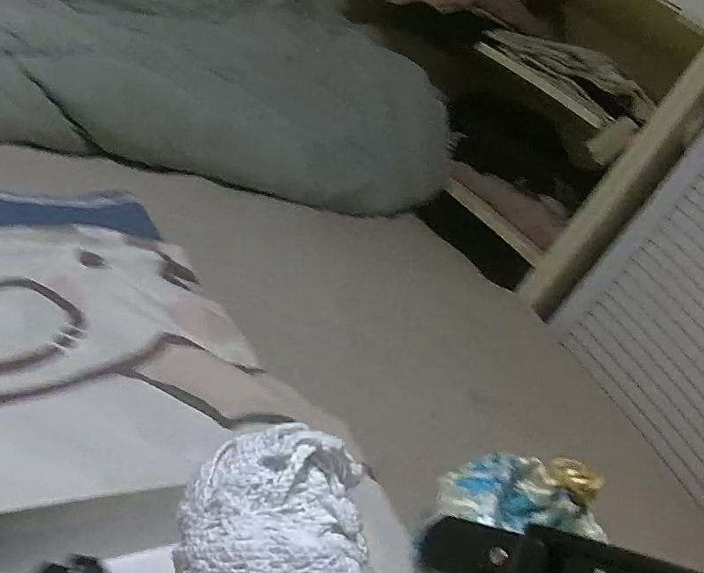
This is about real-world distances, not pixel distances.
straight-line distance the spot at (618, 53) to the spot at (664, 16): 33.2 cm
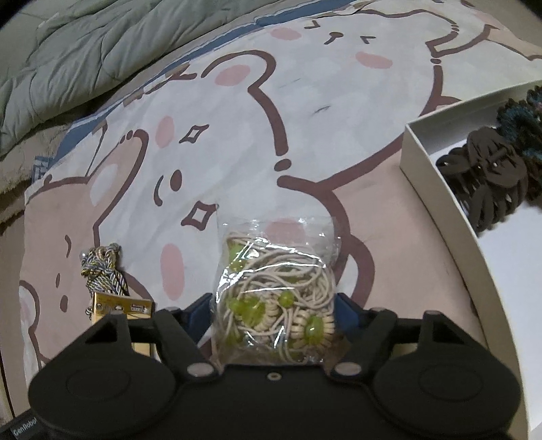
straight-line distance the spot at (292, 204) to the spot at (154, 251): 13.3 cm
